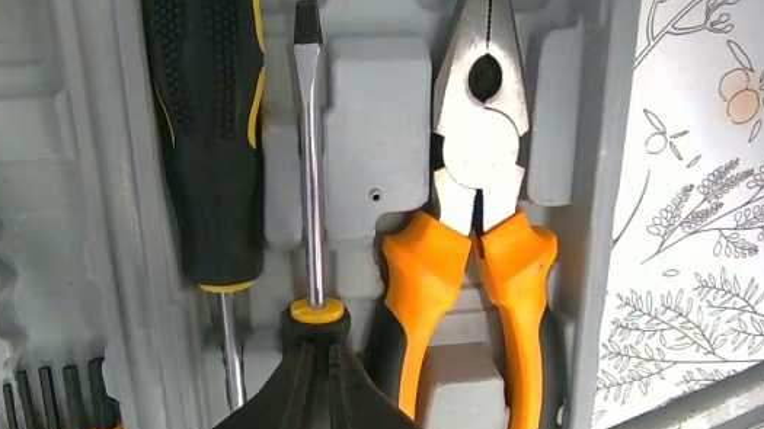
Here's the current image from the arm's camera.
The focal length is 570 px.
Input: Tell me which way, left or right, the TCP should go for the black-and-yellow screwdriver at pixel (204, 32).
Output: left
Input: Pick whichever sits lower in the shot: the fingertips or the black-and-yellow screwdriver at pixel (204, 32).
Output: the fingertips
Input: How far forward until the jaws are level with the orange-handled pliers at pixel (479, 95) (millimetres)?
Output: 42
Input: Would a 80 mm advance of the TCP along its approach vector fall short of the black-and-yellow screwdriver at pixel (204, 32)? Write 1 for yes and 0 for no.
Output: 0
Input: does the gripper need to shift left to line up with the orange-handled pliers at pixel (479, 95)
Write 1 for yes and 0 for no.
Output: 0
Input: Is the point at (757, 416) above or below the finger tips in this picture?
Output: below
